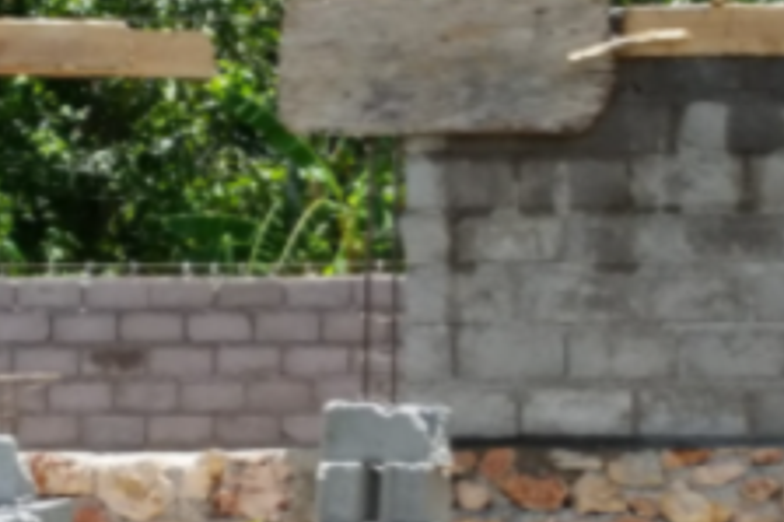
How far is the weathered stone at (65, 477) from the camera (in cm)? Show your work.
Edges: (30, 474), (94, 474)
Physical span ≈ 26.0 cm
Span in pixels = 94 − 30 = 64 px
Focal length ≈ 2280 px
Distance from the camera = focal length × physical span / span in pixels = 2280 × 26.0 / 64 = 926.2 cm
